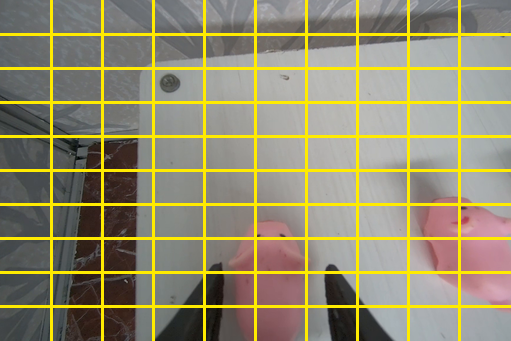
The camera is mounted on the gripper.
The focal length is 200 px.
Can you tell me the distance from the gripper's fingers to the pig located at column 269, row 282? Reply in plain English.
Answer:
The distance from the fingertips to the pig located at column 269, row 282 is 1.6 centimeters.
